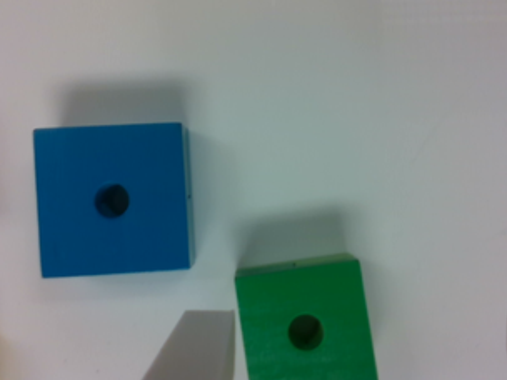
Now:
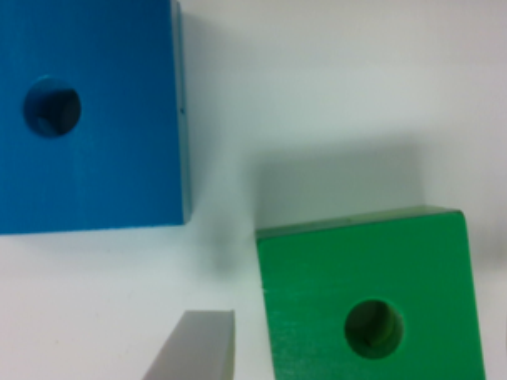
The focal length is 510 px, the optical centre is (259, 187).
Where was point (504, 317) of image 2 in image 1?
[397, 323]
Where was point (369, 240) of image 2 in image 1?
[302, 278]
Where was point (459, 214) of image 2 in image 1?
[356, 261]
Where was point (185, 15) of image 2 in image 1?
[191, 133]
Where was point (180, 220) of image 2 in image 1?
[188, 265]
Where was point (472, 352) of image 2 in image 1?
[366, 346]
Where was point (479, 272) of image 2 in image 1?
[383, 295]
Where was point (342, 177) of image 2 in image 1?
[293, 234]
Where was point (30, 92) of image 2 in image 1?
[99, 190]
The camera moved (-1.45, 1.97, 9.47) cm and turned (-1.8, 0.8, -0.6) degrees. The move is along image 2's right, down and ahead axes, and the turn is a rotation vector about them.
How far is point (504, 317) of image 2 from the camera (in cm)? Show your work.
Same point in image 1: (397, 323)
Lens distortion: small
With the camera's turn undone = (397, 323) rotated by (1.8, -0.8, 0.6) degrees = (387, 307)
Shift in x = 387 − 504 = -117 px
Pixels from centre = 387 − 259 = 128 px
Depth = (focal length × move right − pixels from centre × move ahead) / shift = (510 × (-1.45) − 128 × 9.47) / (-117) = (-739.5 − 1212.16) / (-117) = -1951.66 / (-117) = 16.7 cm
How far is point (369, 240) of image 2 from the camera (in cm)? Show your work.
Same point in image 1: (302, 278)
Lens distortion: small
With the camera's turn undone = (302, 278) rotated by (1.8, -0.8, 0.6) degrees = (294, 262)
Shift in x = 294 − 369 = -75 px
Pixels from centre = 294 − 259 = 35 px
Depth = (focal length × move right − pixels from centre × move ahead) / shift = (510 × (-1.45) − 35 × 9.47) / (-75) = (-739.5 − 331.45) / (-75) = -1070.95 / (-75) = 14.3 cm
